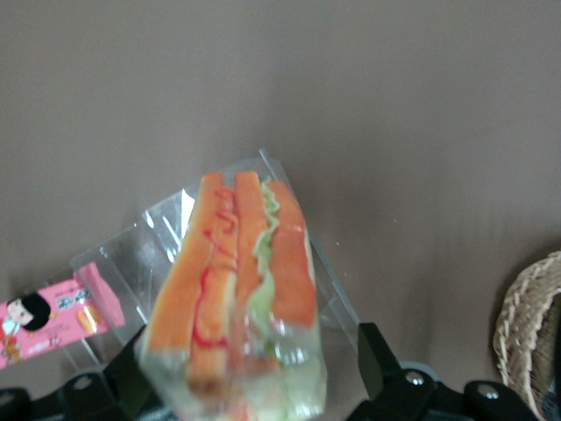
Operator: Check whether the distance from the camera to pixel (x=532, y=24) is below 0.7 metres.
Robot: yes
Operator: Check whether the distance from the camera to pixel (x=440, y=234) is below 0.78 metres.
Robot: yes
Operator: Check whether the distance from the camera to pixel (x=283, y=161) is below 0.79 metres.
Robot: yes
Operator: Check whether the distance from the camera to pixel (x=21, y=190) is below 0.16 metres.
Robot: no
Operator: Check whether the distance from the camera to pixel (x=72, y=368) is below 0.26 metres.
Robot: no
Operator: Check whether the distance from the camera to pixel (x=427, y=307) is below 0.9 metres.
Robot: yes
